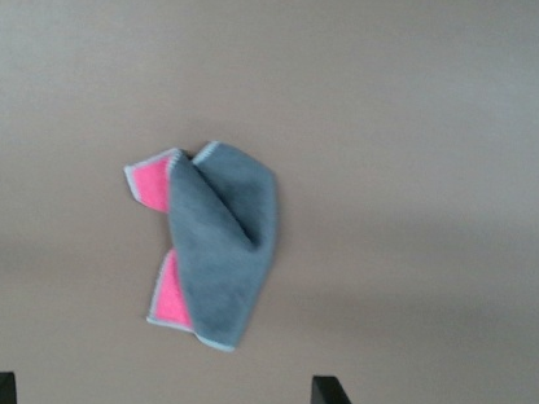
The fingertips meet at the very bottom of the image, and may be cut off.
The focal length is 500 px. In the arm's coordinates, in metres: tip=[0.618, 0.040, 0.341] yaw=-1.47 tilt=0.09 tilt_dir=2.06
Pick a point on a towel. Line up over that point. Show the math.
Towel: pixel (217, 196)
Spot straight below the gripper: (213, 218)
Gap right in the image ≈ 0.002 m
Gap up in the image ≈ 0.019 m
Image right, in the arm's axes = (cos(yaw), sin(yaw)) = (cos(-1.47), sin(-1.47)) = (0.101, -0.995)
Image up, in the arm's axes = (-sin(yaw), cos(yaw)) = (0.995, 0.101)
Move = gap right × image right + gap up × image up = 0.002 × (0.101, -0.995) + 0.019 × (0.995, 0.101) = (0.019, 0.000) m
Target = tip + move = (0.618, 0.040) + (0.019, 0.000) = (0.637, 0.040) m
Distance to move = √(0.019² + 0.000²) = 0.019 m
Lined up to begin with (within 0.02 m)? 0.019 < 0.02, so yes
